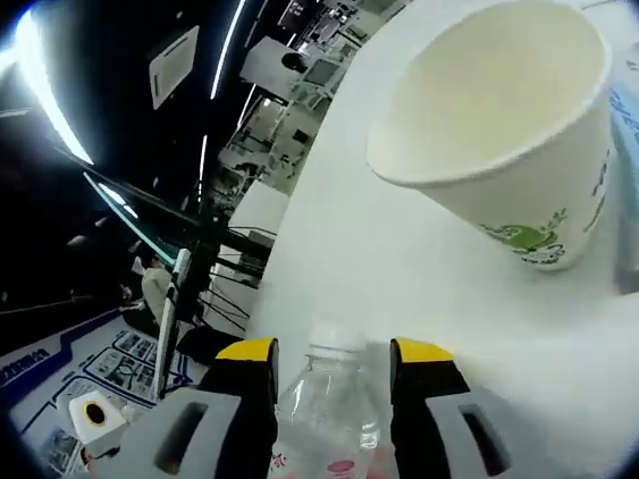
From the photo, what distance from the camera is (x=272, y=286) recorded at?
0.35 metres

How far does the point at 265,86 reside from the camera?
14.743 feet

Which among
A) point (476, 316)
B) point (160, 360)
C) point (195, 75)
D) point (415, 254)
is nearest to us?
point (476, 316)

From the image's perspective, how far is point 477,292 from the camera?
0.303 ft

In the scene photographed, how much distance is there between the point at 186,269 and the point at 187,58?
3.50 metres

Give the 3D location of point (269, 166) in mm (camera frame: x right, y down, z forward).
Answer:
(-976, -1415, 4433)

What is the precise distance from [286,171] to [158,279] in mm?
3337

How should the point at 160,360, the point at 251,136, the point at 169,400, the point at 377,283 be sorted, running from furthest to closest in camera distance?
the point at 251,136 → the point at 160,360 → the point at 377,283 → the point at 169,400

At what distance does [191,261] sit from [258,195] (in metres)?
1.51

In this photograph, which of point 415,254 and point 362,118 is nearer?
point 415,254

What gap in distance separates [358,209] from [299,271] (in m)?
0.11

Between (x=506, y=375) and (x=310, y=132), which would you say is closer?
(x=506, y=375)

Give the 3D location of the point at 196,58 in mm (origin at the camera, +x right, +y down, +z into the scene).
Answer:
(-2066, -2944, 2704)

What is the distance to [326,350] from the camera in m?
0.11

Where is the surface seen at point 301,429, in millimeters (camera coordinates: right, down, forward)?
(-9, 88, 84)

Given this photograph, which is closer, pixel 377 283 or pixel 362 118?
pixel 377 283

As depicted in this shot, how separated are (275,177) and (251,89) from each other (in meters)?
2.27

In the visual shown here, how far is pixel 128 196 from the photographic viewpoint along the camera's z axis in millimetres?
399

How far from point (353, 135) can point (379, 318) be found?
10.38 inches

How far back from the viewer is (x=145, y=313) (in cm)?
172.4

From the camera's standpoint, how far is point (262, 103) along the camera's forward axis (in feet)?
15.12

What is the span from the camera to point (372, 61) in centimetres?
41.3

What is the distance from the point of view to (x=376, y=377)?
122 mm
